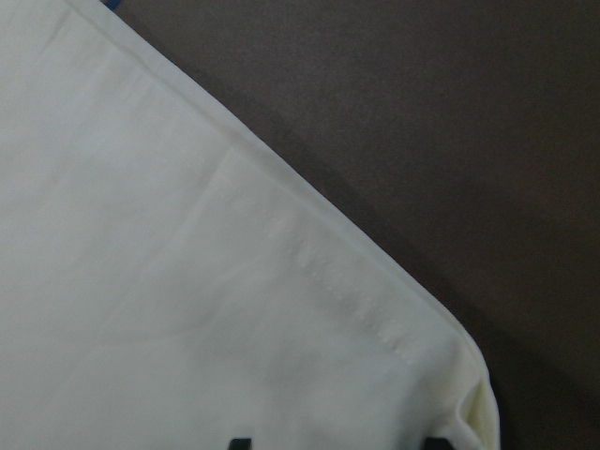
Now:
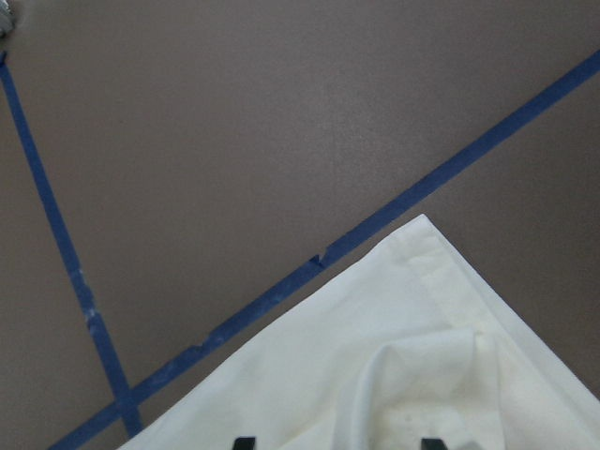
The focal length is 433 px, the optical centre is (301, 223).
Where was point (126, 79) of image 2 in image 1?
out of view
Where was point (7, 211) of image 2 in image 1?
out of view
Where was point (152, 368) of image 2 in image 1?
out of view
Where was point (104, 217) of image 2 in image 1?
out of view
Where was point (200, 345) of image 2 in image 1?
out of view
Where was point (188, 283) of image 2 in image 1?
out of view
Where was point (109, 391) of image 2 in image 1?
out of view
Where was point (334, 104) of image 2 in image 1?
out of view
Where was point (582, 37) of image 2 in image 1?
out of view
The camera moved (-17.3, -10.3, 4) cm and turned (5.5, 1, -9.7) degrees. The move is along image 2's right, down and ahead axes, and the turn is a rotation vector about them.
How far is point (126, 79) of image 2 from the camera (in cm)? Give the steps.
Match in image 1: out of view, so can't triangulate
Depth ≈ 34.2 cm
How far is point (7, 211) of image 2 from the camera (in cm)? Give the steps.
Match in image 1: out of view, so can't triangulate
Depth ≈ 31.9 cm
